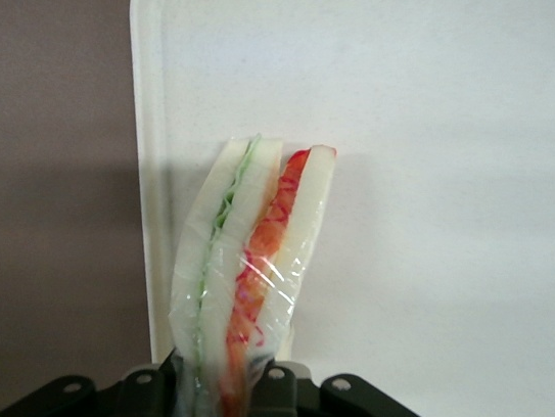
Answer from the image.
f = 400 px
Prompt: What's the z-distance of the plastic-wrapped triangular white-bread sandwich at column 248, row 294 from the camera (cm)? Return JSON.
Response: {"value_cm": 12.6}

Prompt: Determine whether the spot at column 265, row 375 is located at a distance greater than 8.2cm from the camera. Return JSON.
Response: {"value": true}

Prompt: how much further back is the spot at column 521, row 116 compared to the spot at column 237, row 196
Measure in cm. Return JSON.
Response: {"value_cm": 5.0}

